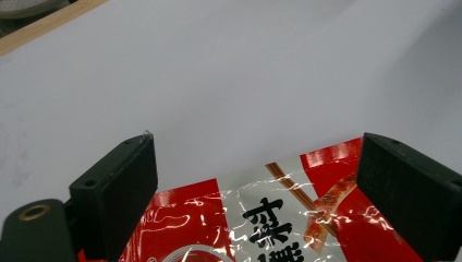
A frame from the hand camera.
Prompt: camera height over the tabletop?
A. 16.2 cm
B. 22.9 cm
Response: A

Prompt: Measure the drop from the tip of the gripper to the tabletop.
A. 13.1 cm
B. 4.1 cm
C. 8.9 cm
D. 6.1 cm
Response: D

